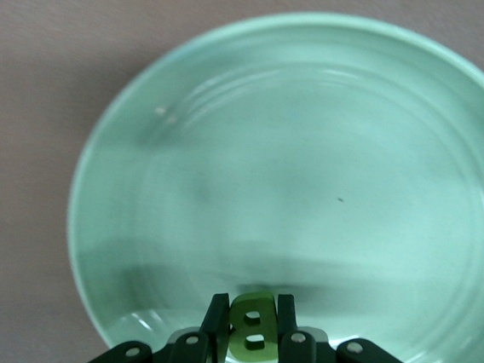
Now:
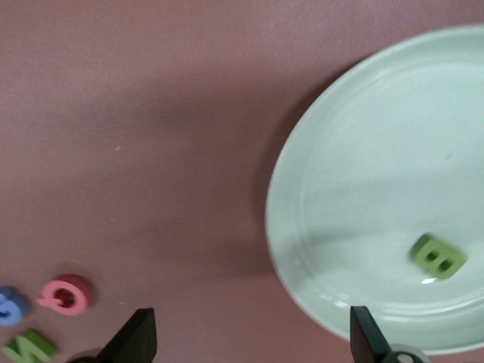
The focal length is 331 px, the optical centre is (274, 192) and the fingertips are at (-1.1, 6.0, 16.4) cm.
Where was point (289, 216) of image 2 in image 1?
[119, 215]
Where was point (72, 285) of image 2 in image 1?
out of view
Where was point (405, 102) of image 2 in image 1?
[302, 111]
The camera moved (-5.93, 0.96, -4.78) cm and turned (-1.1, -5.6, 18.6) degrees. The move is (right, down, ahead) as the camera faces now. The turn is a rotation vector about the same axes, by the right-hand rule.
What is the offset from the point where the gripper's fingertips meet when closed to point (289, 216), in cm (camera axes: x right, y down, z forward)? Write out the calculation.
Match in image 1: (119, 215)
Lens distortion: small
With the camera's turn undone = (119, 215) rotated by (1.1, 5.6, -18.6) degrees = (170, 249)
Parallax in x = 170 - 289 = -119 px
Pixels from centre = 170 - 274 = -104 px
Depth = (focal length · move right - pixels from centre · move ahead) / parallax = (331 · (-5.93) - (-104) · (-4.78)) / (-119) = (-1962.83 - 497.12) / (-119) = -2459.95 / (-119) = 20.7 cm
Right of the camera = (x - centre x) · depth / focal length = (289 - 274) · 20.7 / 331 = 0.9 cm
Down from the camera = (y - centre y) · depth / focal length = (216 - 192) · 20.7 / 331 = 1.5 cm
From the fingertips = (right, down, depth) - fingertips = (0.9, 1.5, 20.7) - (-1.1, 6.0, 16.4) = (2.0, -4.5, 4.3) cm
If I closed now, would that point be between the fingertips? no
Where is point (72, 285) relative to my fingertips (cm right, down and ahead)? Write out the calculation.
Match in image 1: out of view, so can't triangulate
Estimated depth ≈ 24.0 cm
Right of the camera ≈ -14.9 cm
Down from the camera ≈ 6.8 cm
From the fingertips = (right, down, depth) - fingertips = (-14.9, 6.8, 24.0) - (-1.1, 6.0, 16.4) = (-13.8, 0.8, 7.6) cm
If I closed now, would that point be between the fingertips? no
